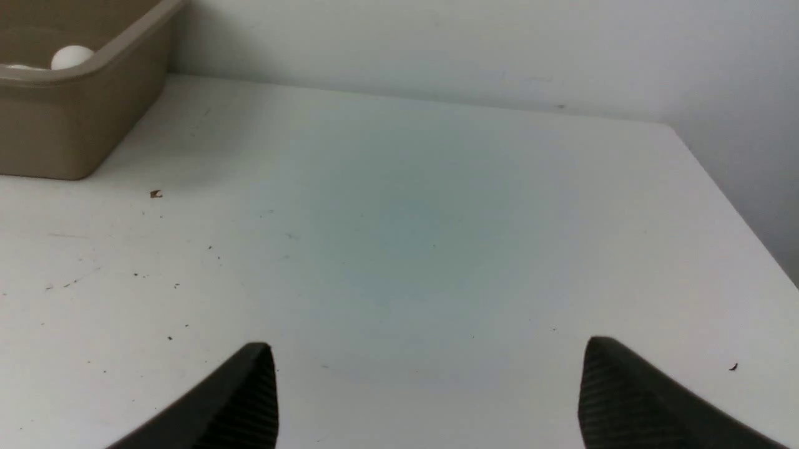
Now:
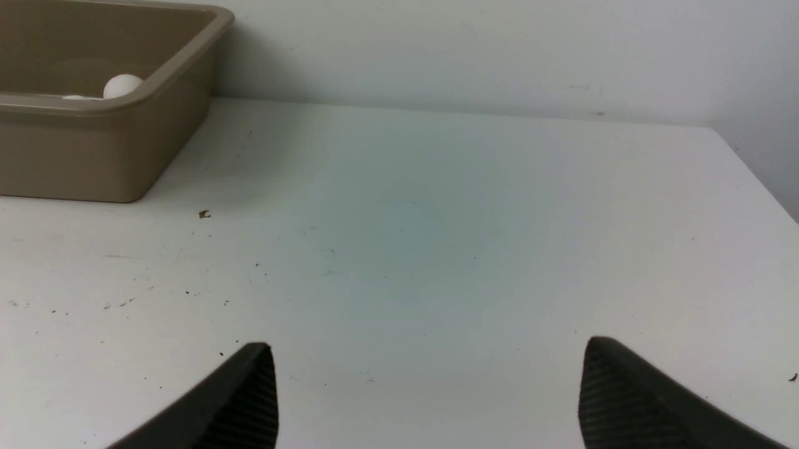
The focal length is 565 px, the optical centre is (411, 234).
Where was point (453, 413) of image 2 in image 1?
[408, 400]
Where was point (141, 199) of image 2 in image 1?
[88, 177]
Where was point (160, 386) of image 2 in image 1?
[104, 371]
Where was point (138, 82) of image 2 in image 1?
[89, 54]
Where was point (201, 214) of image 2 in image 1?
[152, 194]
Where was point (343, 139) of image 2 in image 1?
[304, 122]
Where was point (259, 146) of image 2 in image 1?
[217, 125]
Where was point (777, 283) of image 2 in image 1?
[725, 278]
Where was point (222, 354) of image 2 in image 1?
[173, 339]
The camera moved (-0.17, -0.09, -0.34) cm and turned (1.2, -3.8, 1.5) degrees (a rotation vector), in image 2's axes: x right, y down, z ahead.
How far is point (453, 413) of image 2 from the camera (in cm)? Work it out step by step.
Same point in image 1: (408, 400)
Lens distortion: small
With the camera's turn undone = (408, 400) rotated by (-1.2, 3.8, -1.5) degrees = (450, 413)
Parallax in x = 450 − 453 = -3 px, too small to triangulate
Estimated depth ≈ 28.8 cm
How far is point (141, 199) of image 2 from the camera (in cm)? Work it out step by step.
Same point in image 1: (88, 177)
Lens distortion: small
With the camera's turn undone = (88, 177) rotated by (-1.2, 3.8, -1.5) degrees = (135, 198)
Parallax in x = 135 − 141 = -6 px, too small to triangulate
Estimated depth ≈ 43.0 cm
